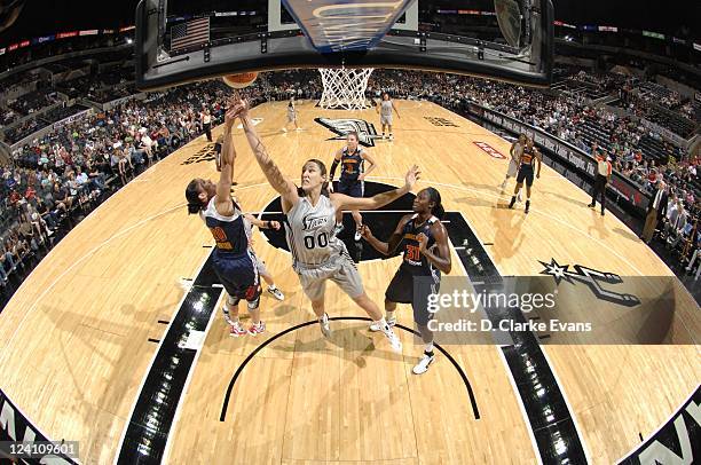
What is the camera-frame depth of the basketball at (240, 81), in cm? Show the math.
Edge pixels: (222, 80), (258, 75)
True size across the line of sight ≈ 34.2 cm
Size in pixels = sqrt((258 - 222)^2 + (80 - 75)^2) = 36 px
Focal length ≈ 460 px
Distance from the camera = focal length * true size / size in pixels = 460 * 34.2 / 36 = 437.0 cm
